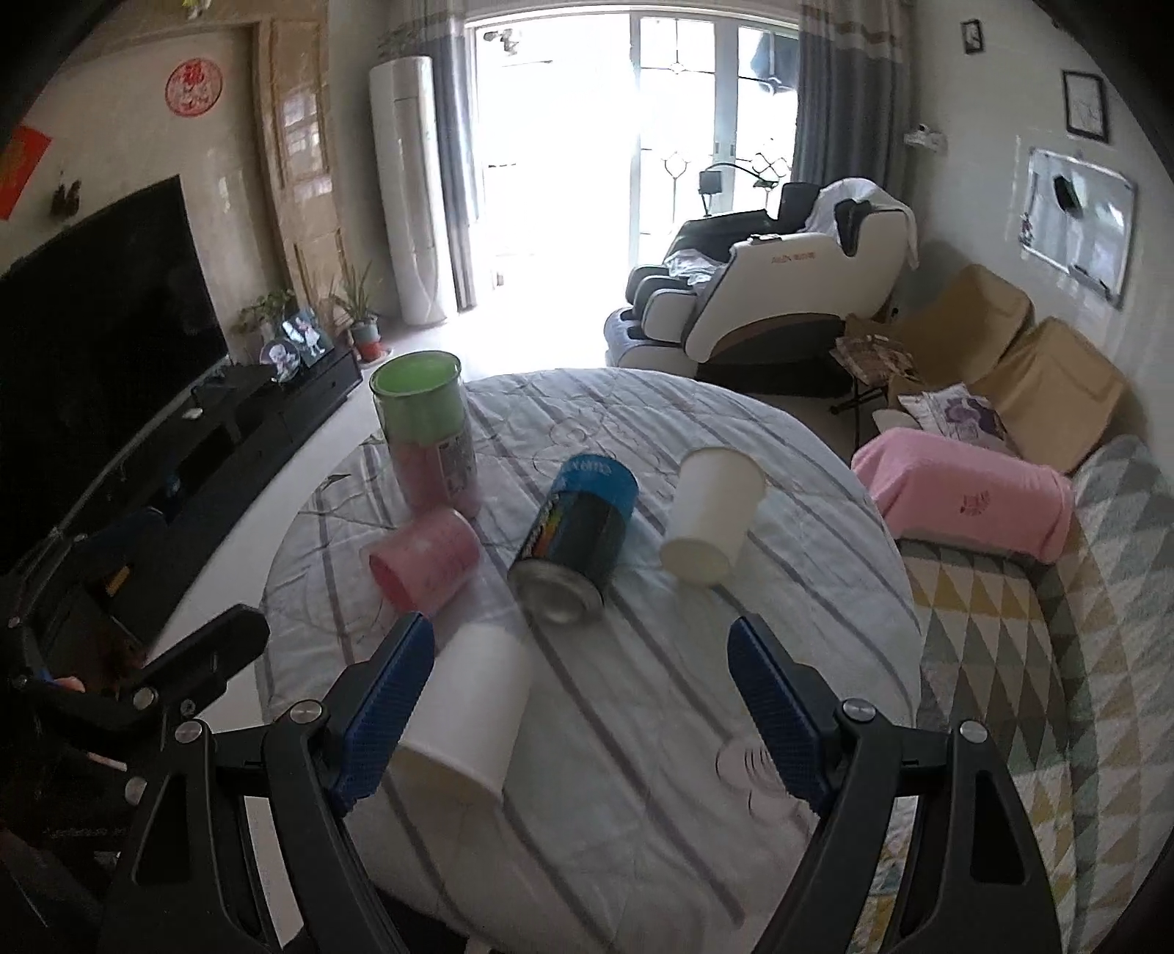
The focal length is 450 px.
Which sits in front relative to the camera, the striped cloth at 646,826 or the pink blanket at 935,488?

The striped cloth.

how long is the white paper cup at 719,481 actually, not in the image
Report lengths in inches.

4.1 inches.

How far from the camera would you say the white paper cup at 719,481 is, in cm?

31.5 centimeters.

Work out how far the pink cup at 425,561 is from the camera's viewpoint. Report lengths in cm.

27.3 centimeters.

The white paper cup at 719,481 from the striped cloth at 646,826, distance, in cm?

23.3 centimeters.

